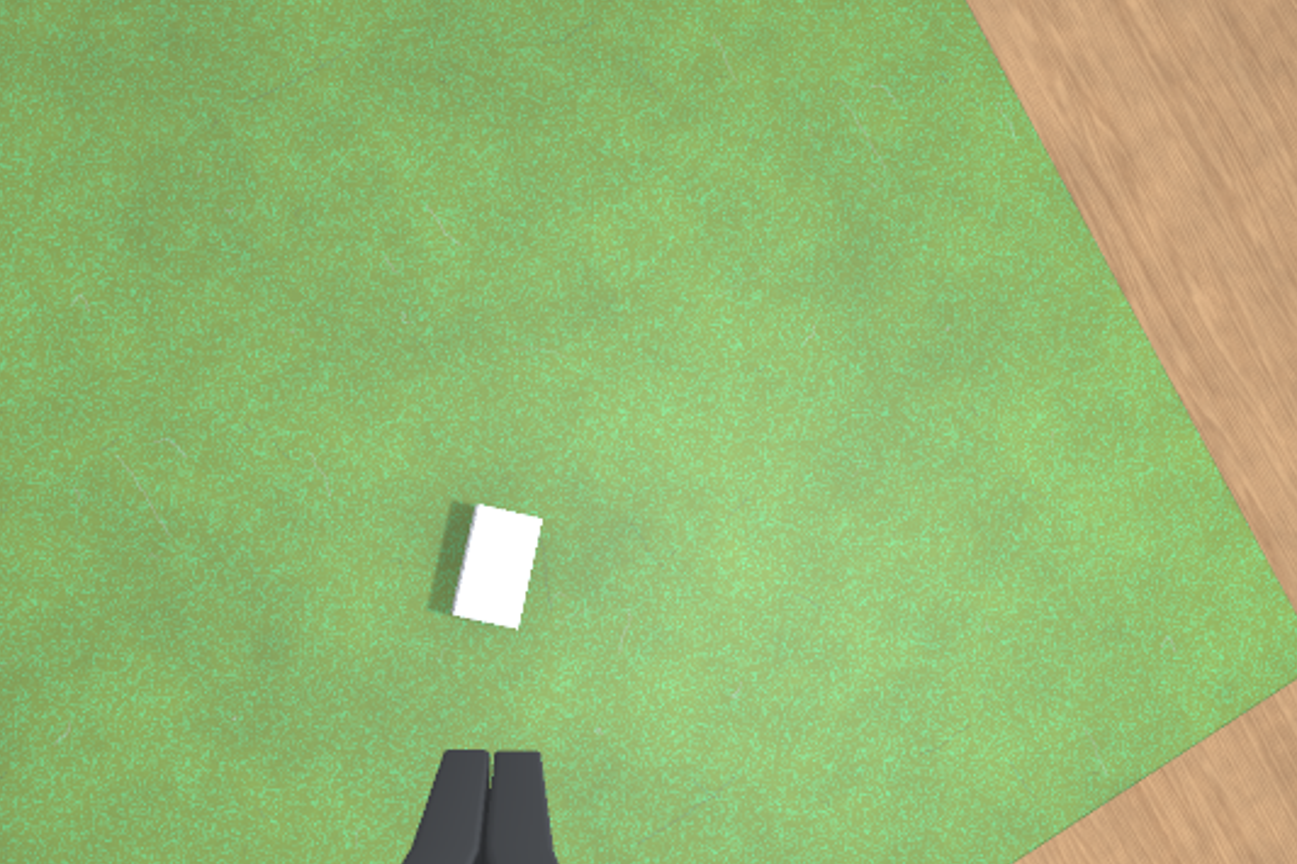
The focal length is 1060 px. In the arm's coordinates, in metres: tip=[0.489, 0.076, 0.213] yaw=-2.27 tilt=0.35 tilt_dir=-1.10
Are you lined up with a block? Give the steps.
Block: at (497, 565)
Going straight down, the gripper lands at: (436, 629)
Gap right in the image: about 0.023 m
Gap up in the image: about 0.027 m
Image right, in the arm's axes = (cos(yaw), sin(yaw)) = (cos(-2.27), sin(-2.27)) = (-0.644, -0.765)
Image up, in the arm's axes = (-sin(yaw), cos(yaw)) = (0.765, -0.644)
Move = gap right * image right + gap up * image up = 0.023 * (-0.644, -0.765) + 0.027 * (0.765, -0.644) = (0.006, -0.035) m
Goal = tip + move = (0.489, 0.076) + (0.006, -0.035) = (0.495, 0.041) m
Distance to move = sqrt(0.006^2 + (-0.035)^2) = 0.036 m
Lined up (within 0.02 m)? 0.036 >= 0.02, so no
